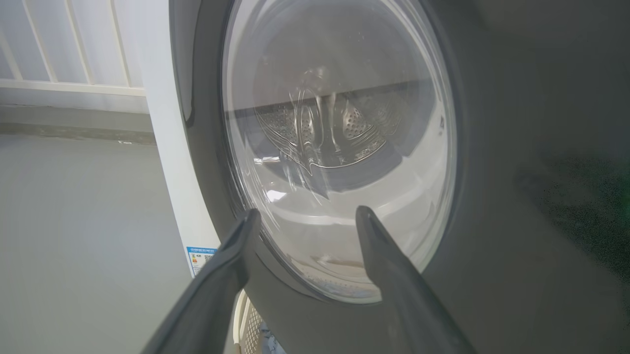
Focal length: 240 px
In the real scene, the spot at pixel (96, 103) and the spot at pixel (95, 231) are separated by 89.3 cm, point to point.
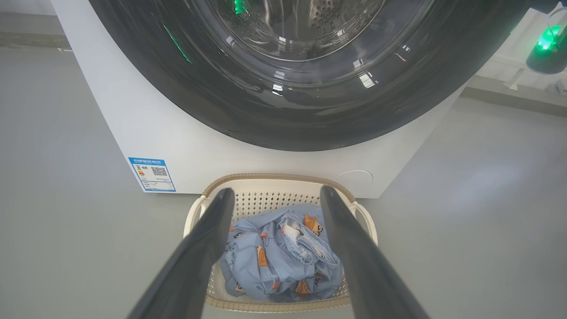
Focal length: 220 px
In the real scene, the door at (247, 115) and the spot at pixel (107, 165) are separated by 46.4 cm, point to point.
